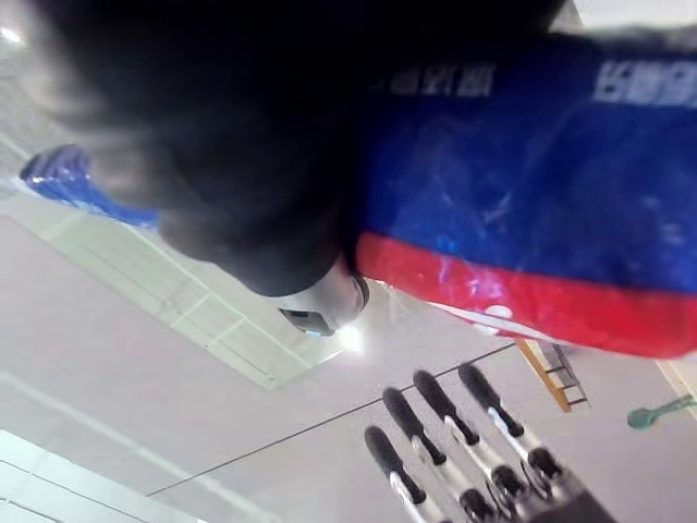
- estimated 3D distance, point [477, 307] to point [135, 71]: 7.3 cm
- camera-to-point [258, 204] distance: 6.5 cm
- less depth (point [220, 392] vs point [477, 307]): point [477, 307]
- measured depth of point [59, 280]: 76.8 cm
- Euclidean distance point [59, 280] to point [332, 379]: 68.8 cm
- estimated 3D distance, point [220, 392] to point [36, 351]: 53.7 cm
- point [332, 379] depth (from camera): 83.1 cm
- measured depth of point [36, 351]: 92.5 cm
